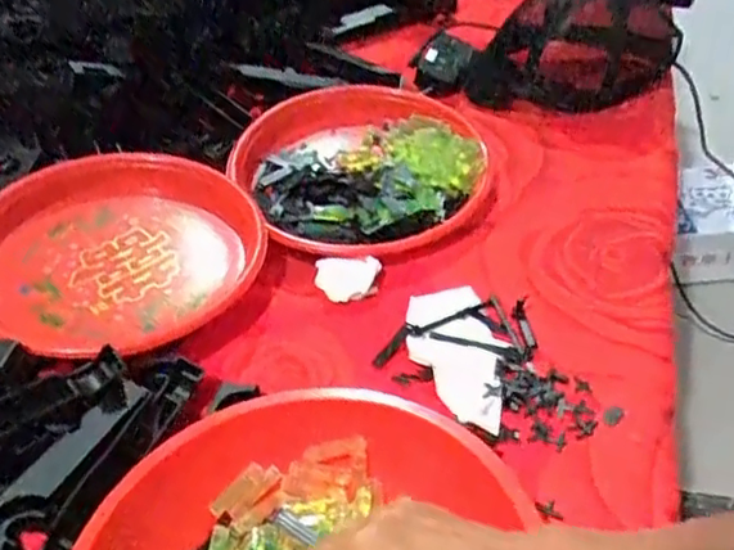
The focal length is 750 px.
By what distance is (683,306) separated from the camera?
1.373 m

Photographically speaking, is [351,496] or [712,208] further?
[712,208]

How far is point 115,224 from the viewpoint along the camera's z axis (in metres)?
0.705

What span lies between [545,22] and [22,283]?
2.041ft

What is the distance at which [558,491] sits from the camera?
501mm

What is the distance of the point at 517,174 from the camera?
0.753 metres

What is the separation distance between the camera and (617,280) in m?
0.642

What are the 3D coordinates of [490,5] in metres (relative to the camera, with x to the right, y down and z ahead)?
(0.185, -0.403, 1.130)

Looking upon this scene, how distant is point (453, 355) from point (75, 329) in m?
0.305

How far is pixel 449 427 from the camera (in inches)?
17.95

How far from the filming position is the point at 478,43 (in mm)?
944

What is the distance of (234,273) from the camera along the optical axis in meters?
0.676

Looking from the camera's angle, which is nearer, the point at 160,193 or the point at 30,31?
the point at 160,193

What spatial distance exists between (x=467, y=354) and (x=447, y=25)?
58.8 centimetres

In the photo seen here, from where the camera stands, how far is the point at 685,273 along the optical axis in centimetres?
135.1

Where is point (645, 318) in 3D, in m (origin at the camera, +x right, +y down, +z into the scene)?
(0.227, 0.035, 0.614)

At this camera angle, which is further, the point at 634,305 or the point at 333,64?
the point at 333,64

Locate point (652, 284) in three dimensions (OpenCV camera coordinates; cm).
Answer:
(24.4, 0.8, 64.5)

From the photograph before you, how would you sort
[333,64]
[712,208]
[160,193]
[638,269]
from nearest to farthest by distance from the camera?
[638,269], [160,193], [333,64], [712,208]

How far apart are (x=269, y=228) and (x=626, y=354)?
33.1 cm

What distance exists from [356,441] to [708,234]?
1051mm

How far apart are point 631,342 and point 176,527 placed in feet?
1.203

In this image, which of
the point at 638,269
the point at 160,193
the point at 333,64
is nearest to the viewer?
the point at 638,269
